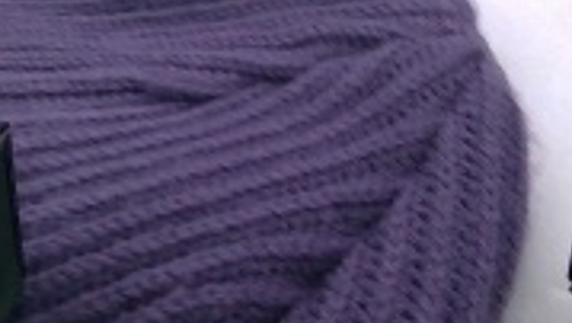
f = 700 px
(1) What is the distance between the camera and the spot at pixel (190, 142)? No need to be exact.
Solution: The depth is 5 inches.
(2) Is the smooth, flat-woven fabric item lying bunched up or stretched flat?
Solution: The fabric isn't smooth and flat-woven; it is a ribbed knit, and it lies in folds.
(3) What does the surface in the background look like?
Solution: It is a plain, whitish surface.
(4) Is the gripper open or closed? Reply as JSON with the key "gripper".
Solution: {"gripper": "open"}
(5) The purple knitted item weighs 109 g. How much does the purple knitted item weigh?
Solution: 109 g
